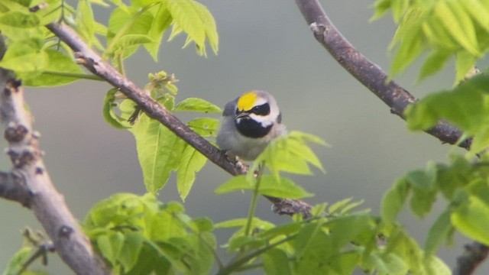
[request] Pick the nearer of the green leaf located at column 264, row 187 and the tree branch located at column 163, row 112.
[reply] the green leaf
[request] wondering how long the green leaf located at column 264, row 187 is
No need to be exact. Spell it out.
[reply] six centimetres
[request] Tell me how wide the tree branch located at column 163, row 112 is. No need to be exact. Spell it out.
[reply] one centimetre
